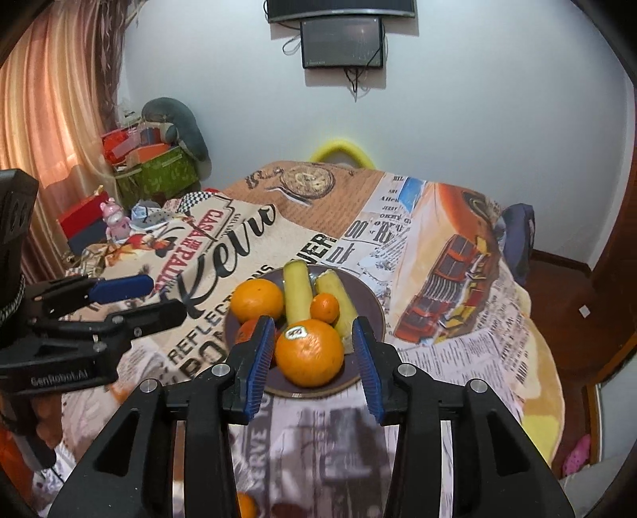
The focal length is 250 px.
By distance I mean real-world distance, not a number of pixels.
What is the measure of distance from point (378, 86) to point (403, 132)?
0.270m

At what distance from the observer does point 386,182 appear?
0.557 meters

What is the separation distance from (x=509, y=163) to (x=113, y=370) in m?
1.557

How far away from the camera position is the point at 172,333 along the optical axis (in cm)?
28.5

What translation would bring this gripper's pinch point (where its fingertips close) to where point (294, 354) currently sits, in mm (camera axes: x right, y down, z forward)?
(-16, 45, 83)

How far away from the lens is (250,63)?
99.2cm

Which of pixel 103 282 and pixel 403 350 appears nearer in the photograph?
pixel 103 282

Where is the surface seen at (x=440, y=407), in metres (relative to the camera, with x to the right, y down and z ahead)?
(0.041, 0.045, 0.061)

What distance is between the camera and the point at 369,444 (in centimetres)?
18.3

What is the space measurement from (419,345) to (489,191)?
1298mm

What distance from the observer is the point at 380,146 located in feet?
3.771

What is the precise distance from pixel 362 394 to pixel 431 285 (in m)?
0.192

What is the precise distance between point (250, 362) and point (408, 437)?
0.058 metres

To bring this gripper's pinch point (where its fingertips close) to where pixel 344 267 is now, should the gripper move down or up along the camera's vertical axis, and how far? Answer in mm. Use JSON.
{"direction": "up", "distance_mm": 30}

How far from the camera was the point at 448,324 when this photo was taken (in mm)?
278

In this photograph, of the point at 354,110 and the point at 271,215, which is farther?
the point at 354,110

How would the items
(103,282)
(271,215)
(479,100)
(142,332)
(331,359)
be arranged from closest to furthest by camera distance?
(142,332), (103,282), (331,359), (271,215), (479,100)

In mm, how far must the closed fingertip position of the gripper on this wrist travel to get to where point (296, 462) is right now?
150

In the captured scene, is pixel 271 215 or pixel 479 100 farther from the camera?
pixel 479 100

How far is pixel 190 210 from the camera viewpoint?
0.469 meters

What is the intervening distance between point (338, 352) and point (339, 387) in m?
0.038

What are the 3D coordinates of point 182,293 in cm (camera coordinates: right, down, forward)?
(-19.2, 4.4, 33.0)

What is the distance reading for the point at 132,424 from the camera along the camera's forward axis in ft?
0.152

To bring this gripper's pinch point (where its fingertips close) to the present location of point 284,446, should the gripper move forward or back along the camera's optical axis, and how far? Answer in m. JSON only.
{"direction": "forward", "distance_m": 0.053}

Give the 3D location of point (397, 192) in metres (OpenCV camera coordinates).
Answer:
(0.196, -0.161, 0.518)

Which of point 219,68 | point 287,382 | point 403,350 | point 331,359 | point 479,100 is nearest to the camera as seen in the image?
point 331,359

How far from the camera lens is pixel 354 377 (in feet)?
0.737
